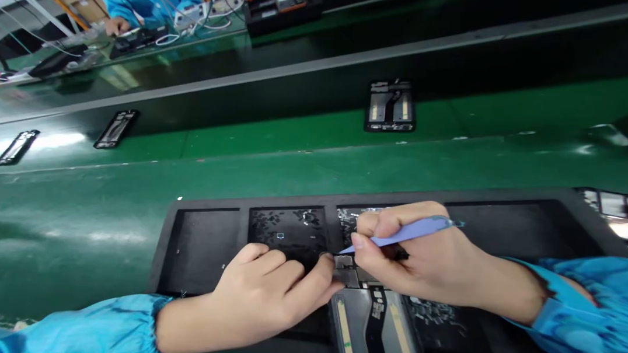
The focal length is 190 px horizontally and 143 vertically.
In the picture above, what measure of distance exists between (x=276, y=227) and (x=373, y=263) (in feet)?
0.46

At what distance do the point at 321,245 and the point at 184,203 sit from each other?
0.22 m

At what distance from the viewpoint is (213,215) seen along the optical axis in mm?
259

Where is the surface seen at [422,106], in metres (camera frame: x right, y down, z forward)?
(0.179, -0.160, 0.412)

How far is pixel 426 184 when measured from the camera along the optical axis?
31.1cm

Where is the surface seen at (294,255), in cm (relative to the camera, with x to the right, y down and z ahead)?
(-2.5, 13.8, 23.8)

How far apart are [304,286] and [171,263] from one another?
0.689 feet

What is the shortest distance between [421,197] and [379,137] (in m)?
0.16

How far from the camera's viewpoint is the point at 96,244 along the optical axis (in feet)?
0.74

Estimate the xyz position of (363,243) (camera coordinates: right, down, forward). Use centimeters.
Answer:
(3.9, 7.3, 16.5)

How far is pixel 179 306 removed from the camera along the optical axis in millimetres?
148

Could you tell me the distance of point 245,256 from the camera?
0.17 meters

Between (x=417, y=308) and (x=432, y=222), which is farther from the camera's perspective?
(x=417, y=308)

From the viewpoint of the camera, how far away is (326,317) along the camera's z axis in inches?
7.31

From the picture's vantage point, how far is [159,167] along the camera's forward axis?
31.7cm

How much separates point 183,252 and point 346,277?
223mm

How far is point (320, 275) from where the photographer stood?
6.48 inches

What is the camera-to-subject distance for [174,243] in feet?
0.75

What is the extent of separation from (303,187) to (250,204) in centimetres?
9.1
